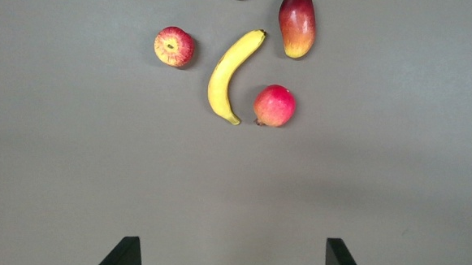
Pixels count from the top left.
Q: The apple seen at column 173, row 42 width?
a. 71mm b. 138mm c. 268mm d. 36mm
A: a. 71mm
Q: How far off is the banana from whoever took this picture?
a. 327mm b. 592mm c. 1071mm d. 180mm
A: b. 592mm
